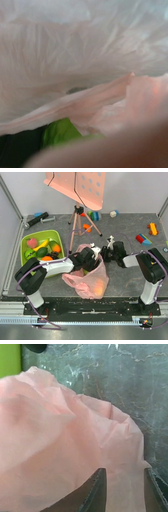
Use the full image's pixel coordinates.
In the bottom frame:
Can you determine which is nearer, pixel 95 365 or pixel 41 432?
pixel 41 432

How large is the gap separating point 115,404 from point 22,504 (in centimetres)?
9.4

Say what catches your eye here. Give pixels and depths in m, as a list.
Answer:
- plastic bag (9,445): 0.133 m

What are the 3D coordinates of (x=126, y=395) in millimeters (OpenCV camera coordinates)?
(31, -23, 164)

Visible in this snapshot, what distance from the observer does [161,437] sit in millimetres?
139

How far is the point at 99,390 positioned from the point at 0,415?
84 millimetres

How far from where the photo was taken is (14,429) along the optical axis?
0.441ft

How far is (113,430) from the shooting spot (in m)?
0.153

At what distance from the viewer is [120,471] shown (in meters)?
0.150

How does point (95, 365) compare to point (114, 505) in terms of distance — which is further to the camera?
point (95, 365)

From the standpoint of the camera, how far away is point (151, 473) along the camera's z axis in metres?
0.122

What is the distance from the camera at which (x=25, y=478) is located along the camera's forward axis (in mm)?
135

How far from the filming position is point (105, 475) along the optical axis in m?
0.127

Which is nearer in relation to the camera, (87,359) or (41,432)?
(41,432)

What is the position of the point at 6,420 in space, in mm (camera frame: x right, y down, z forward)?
(-41, -4, 134)

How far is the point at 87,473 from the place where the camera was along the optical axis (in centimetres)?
14.7

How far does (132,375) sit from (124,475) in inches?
2.73

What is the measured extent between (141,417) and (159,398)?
0.019 meters
